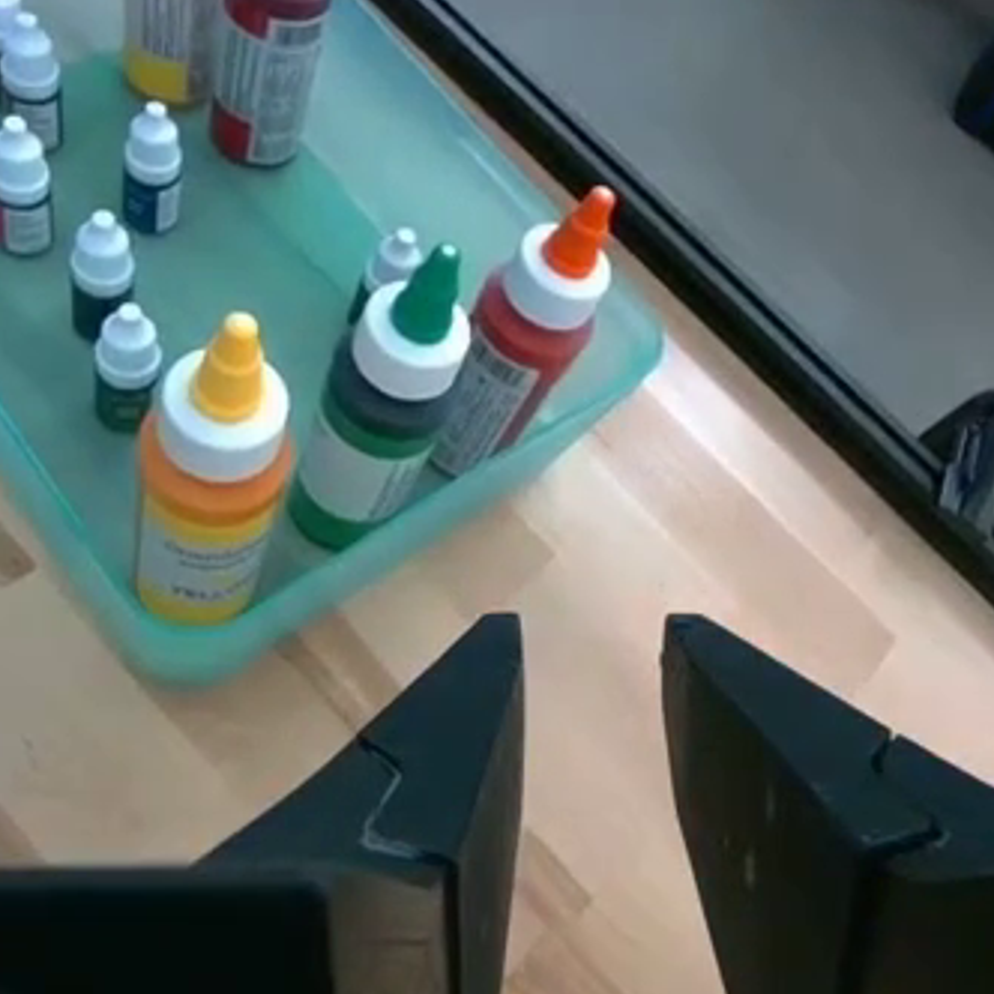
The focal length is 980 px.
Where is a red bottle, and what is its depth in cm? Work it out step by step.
Pixel: (267, 43)
Opposite edges: (216, 57), (317, 70)
Size in pixels = √((317 - 216)² + (70 - 57)²) = 102 px
Physical size ≈ 3.6 cm
Distance from the camera = focal length · physical size / size in pixels = 980 · 3.6 / 102 = 34.6 cm
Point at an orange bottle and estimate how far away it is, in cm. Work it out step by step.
Pixel: (214, 444)
Opposite edges: (141, 466), (288, 470)
Size in pixels = √((288 - 141)² + (470 - 466)²) = 147 px
Physical size ≈ 3.1 cm
Distance from the camera = focal length · physical size / size in pixels = 980 · 3.1 / 147 = 20.7 cm
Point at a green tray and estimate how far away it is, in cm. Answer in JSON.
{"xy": [399, 166], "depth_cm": 36.4}
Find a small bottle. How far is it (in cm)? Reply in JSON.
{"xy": [16, 166], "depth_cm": 27.5}
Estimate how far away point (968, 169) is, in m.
2.404
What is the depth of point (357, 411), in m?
0.243
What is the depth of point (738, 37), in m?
2.312
